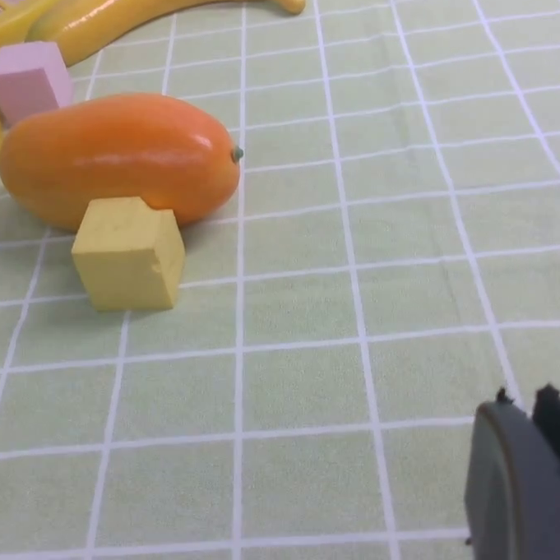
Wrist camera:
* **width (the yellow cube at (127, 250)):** 0.05 m
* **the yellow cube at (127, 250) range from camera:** 0.31 m
